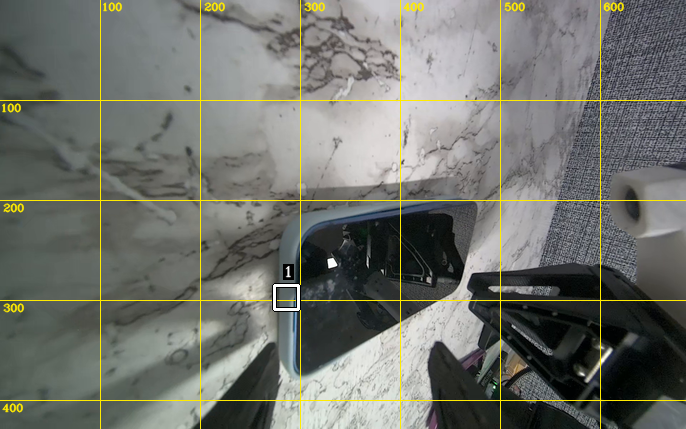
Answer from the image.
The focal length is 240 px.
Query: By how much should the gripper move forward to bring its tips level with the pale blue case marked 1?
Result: roughly 14 mm
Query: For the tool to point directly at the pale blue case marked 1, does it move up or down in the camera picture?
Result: up
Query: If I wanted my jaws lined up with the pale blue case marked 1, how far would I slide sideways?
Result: left 26 mm
